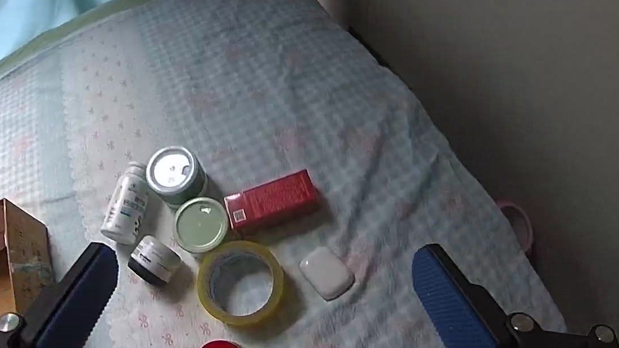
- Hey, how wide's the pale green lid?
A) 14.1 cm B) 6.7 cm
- B
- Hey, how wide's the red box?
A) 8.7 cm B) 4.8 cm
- B
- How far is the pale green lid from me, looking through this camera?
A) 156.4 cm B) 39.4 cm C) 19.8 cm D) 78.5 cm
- B
